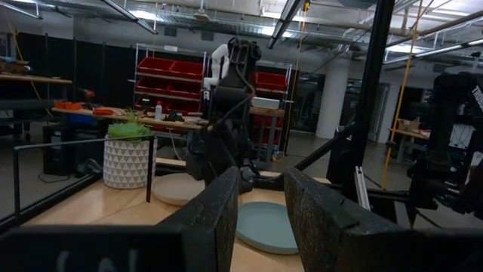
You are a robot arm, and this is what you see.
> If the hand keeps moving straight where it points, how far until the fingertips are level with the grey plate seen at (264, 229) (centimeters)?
32.7
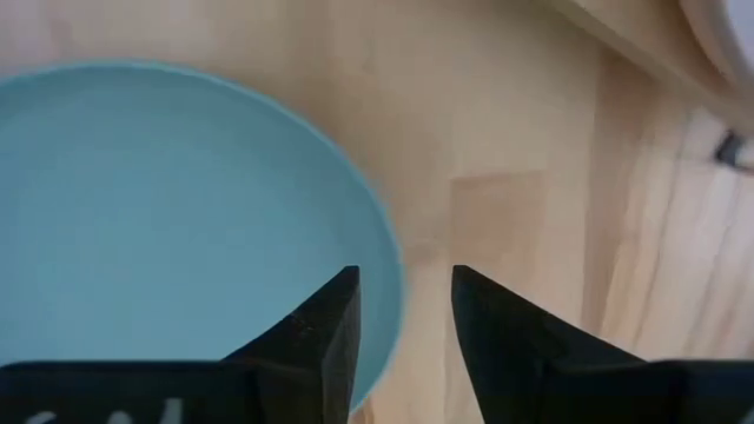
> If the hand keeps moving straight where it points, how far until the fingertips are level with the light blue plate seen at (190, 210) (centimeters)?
4.6
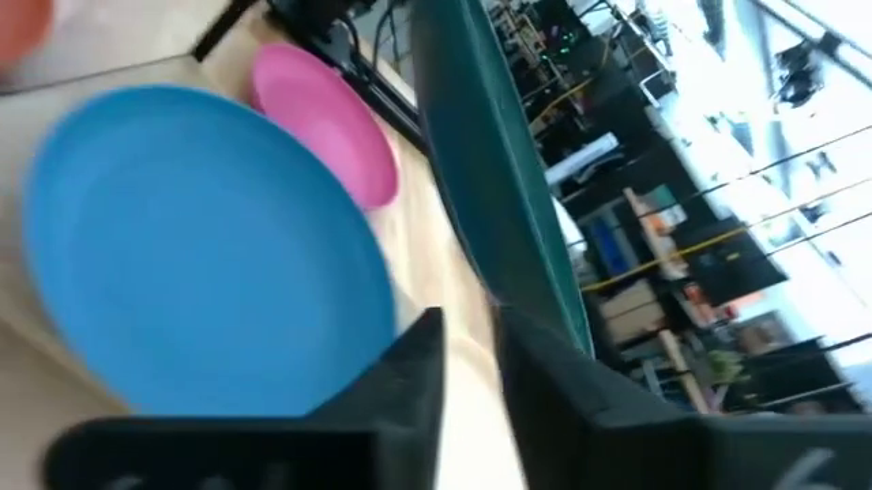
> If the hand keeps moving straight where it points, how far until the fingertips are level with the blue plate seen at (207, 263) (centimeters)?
10.5
